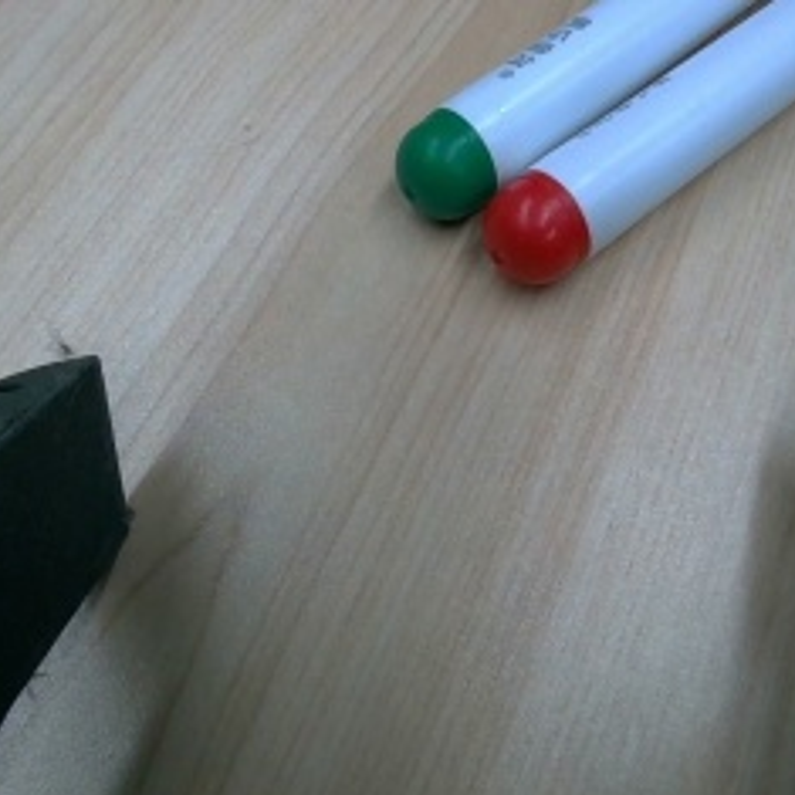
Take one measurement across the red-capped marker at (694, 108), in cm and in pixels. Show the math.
True span ≈ 1.4 cm
Opposite edges: (668, 72), (727, 151)
Span in the image = √((727 - 668)² + (151 - 72)²) = 99 px
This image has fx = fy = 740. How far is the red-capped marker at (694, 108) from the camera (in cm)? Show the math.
Depth = focal length · true span / span in the image = 740 · 1.4 / 99 = 10.5 cm
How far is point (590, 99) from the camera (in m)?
0.108
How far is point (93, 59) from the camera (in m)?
0.125
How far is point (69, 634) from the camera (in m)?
0.089
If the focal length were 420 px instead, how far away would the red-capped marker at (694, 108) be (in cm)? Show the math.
Depth = focal length · true span / span in the image = 420 · 1.4 / 99 = 5.9 cm
